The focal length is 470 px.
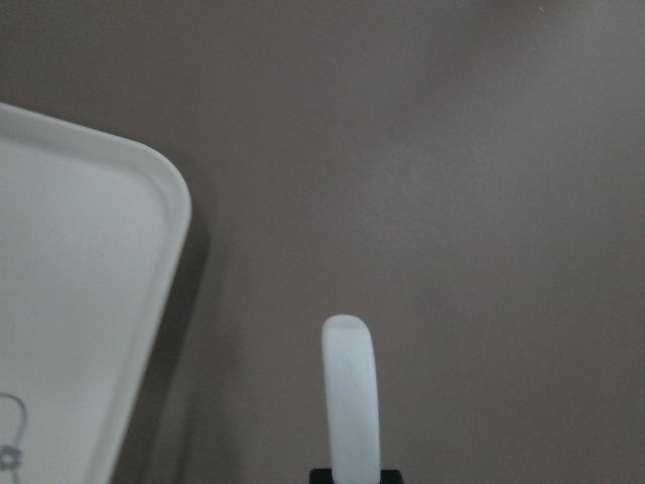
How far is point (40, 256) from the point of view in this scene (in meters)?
0.208

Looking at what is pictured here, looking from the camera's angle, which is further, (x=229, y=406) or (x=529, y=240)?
(x=529, y=240)

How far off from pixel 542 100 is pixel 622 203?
97 mm

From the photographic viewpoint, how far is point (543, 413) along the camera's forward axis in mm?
278

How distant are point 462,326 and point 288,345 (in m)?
0.105

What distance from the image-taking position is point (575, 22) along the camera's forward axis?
1.255ft

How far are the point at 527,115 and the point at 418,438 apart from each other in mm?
235

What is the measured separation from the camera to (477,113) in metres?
0.320

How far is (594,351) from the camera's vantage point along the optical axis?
0.994ft

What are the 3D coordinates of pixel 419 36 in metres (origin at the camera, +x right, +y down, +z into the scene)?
(0.066, -0.142, 0.320)

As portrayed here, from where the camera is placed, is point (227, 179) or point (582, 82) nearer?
point (227, 179)

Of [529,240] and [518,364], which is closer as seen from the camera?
[518,364]

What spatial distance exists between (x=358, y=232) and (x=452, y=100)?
12.2 centimetres

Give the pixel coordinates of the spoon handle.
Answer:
[351, 403]

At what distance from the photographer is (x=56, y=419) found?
194 millimetres

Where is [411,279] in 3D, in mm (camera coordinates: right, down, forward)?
(51, 20, 270)

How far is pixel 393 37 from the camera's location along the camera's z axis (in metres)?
0.312

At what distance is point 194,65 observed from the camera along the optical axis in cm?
25.8
